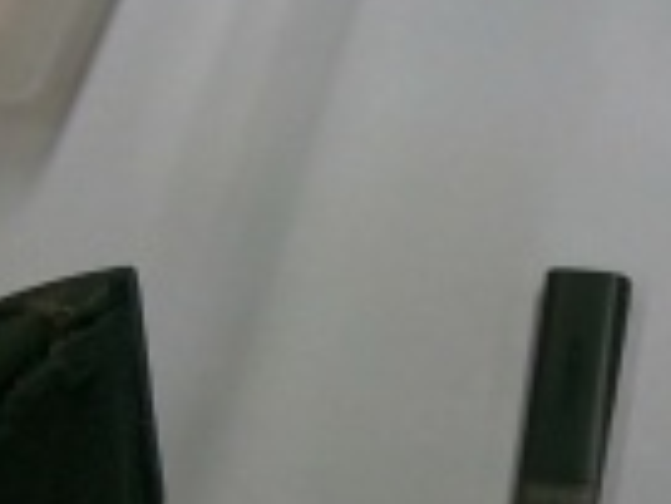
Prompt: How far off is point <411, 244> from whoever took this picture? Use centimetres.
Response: approx. 24.4 centimetres

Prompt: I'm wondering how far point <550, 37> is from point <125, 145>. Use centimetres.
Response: approx. 10.7 centimetres

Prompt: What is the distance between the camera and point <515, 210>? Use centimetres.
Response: approx. 24.0 centimetres

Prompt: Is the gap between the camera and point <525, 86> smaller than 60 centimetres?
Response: yes

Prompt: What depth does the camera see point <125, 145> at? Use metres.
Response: approx. 0.278 metres

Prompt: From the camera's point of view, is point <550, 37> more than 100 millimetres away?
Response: yes

